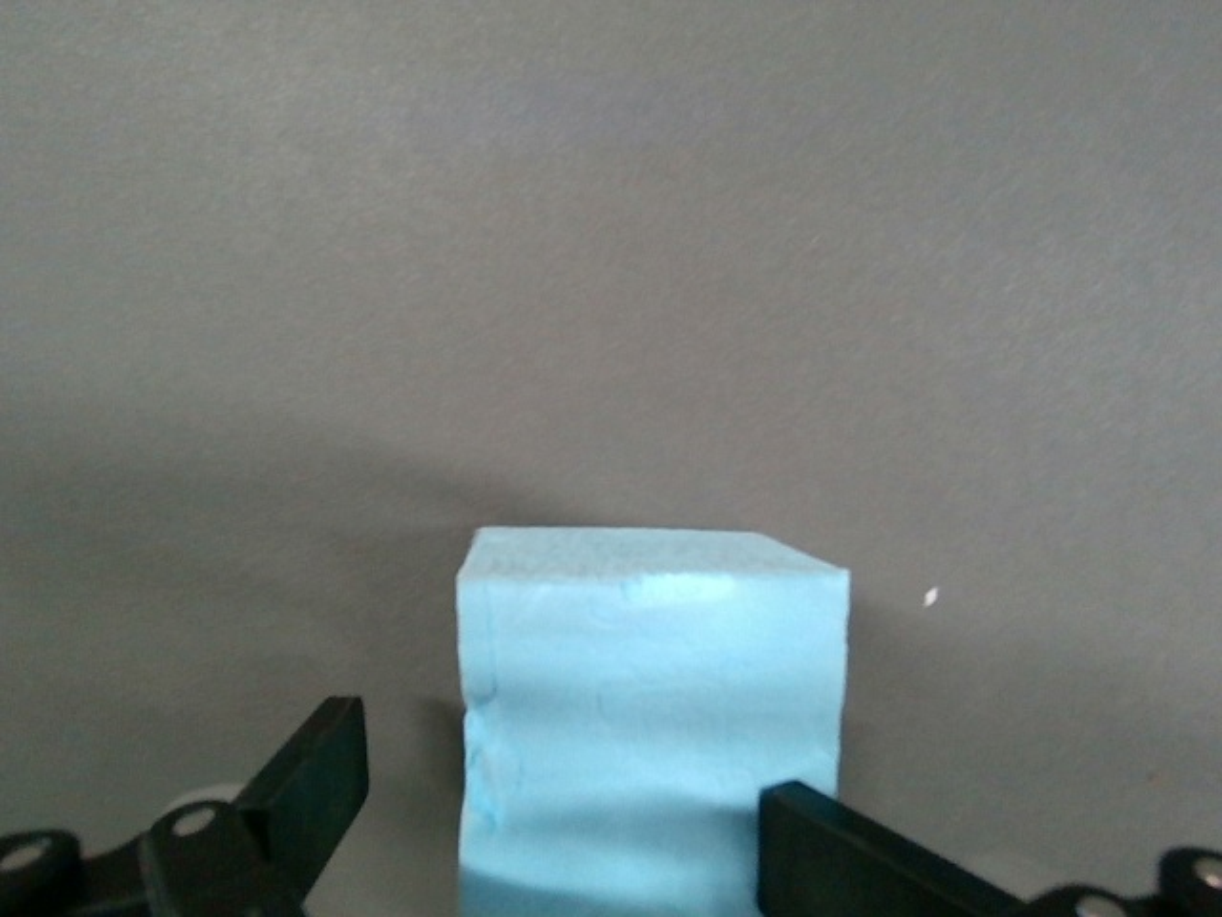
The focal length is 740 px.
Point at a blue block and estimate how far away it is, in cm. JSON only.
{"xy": [655, 669], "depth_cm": 11.8}
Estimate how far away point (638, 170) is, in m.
0.158
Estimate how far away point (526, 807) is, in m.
0.118
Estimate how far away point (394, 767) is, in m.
0.172
